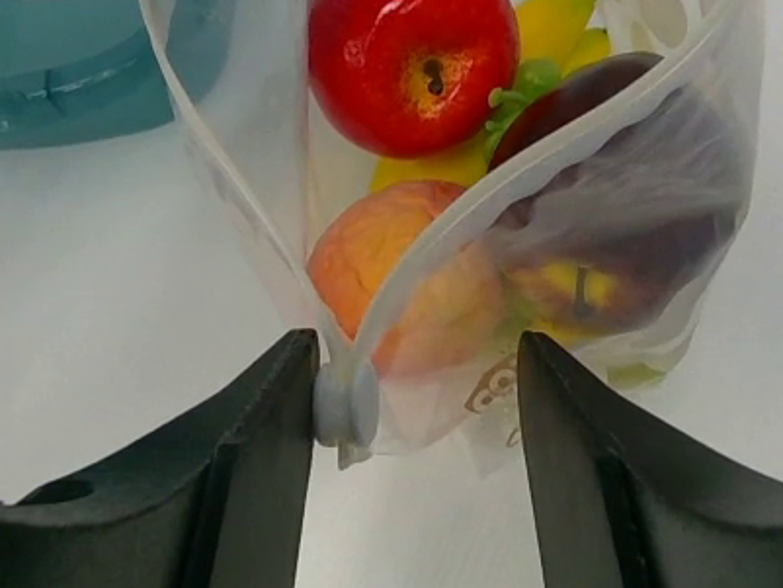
Query: Within 5cm, is the end effector aimed at the red apple @ (412,40)? Yes or no?
Result: yes
Query: how far is the red apple @ (412,40) in front of gripper along the direction its pointing
I need it in centimetres.
Result: 13.8cm
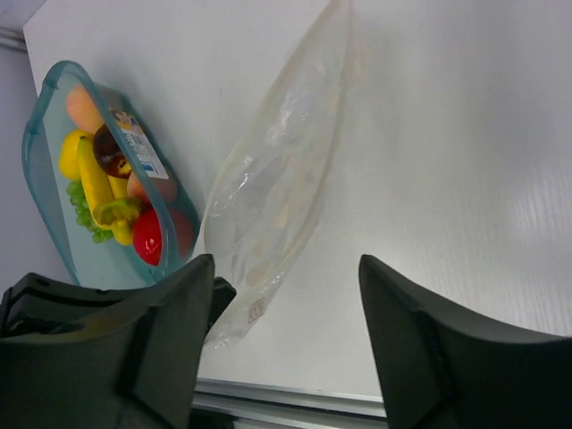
Query: how far is the apple @ (110,156) in front of gripper along the direction its pointing
I need it in centimetres.
Result: 29.4cm
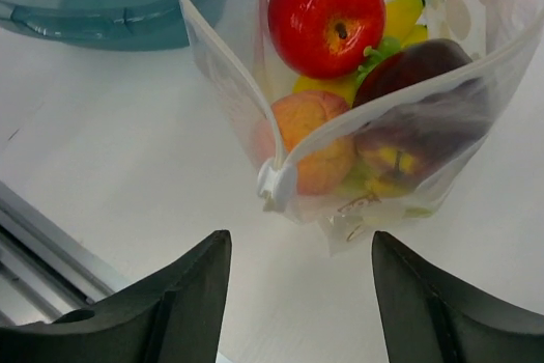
Query: how far is the red apple @ (326,7) in front of gripper along the direction its pointing
I need it in centimetres.
Result: 16.1cm
